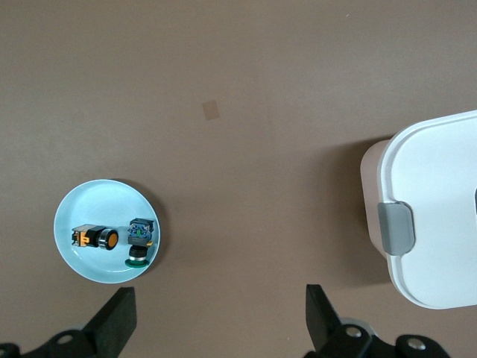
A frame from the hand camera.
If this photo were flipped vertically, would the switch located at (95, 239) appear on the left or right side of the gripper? left
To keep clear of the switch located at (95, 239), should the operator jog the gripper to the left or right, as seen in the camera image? right
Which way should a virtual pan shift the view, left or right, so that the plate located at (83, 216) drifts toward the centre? left
